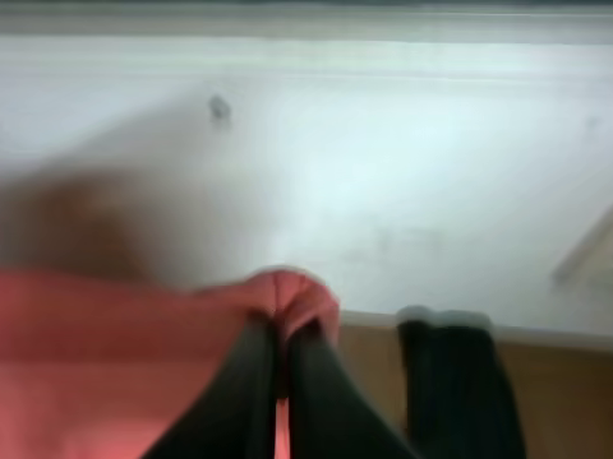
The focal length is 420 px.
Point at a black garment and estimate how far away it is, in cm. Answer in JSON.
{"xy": [461, 412], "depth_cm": 47.3}
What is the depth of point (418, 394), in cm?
50.0
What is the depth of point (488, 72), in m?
0.283
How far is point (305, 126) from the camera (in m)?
0.339
